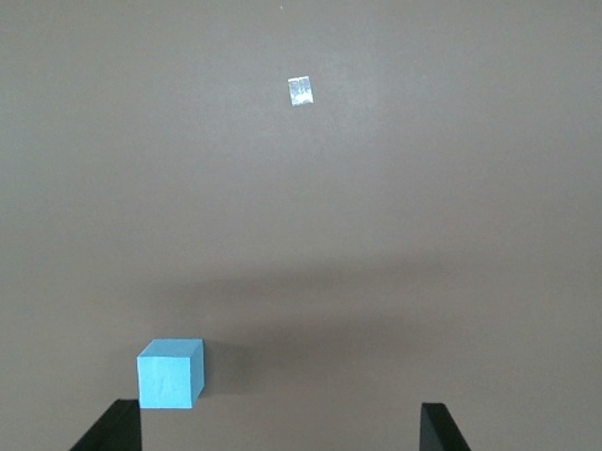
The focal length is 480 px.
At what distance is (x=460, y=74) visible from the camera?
53.3 centimetres

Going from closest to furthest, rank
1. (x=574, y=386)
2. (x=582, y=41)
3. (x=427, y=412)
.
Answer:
(x=427, y=412)
(x=582, y=41)
(x=574, y=386)

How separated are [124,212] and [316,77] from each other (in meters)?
0.27

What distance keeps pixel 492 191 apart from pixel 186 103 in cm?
36.8

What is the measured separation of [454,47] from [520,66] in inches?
3.11

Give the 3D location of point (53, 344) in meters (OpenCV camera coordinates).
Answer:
(-0.307, 0.148, 0.592)

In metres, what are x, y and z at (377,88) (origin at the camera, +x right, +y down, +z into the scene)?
(0.086, -0.155, 0.538)

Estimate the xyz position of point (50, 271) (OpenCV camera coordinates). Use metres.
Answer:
(-0.302, 0.056, 0.578)

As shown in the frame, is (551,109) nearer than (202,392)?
Yes

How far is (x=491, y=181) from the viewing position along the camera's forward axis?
0.55 metres

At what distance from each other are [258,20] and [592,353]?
567mm

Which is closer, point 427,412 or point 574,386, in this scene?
point 427,412

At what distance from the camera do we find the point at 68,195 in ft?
1.85

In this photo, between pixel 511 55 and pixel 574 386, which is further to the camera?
pixel 574 386

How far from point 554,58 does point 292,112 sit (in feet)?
0.99

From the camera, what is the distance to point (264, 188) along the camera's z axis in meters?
0.56

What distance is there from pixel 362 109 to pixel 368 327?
0.26m

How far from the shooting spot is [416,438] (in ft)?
1.96

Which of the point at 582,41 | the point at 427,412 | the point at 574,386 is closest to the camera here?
the point at 427,412

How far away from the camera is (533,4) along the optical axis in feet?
1.71

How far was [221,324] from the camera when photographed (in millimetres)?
583

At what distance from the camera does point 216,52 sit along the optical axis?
53.7cm

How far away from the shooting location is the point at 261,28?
0.53 m
